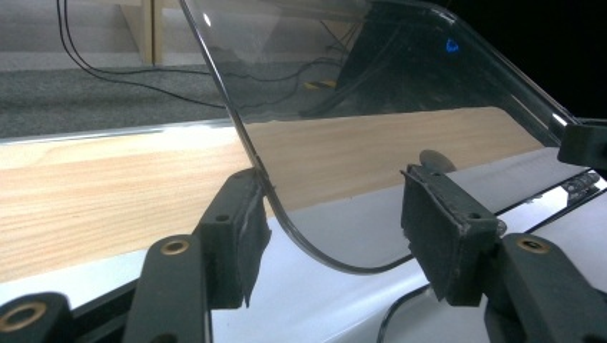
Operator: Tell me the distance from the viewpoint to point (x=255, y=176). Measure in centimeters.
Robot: 10 centimeters
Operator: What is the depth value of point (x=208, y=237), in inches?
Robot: 3 inches
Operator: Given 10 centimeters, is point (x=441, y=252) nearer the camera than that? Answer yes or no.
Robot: Yes
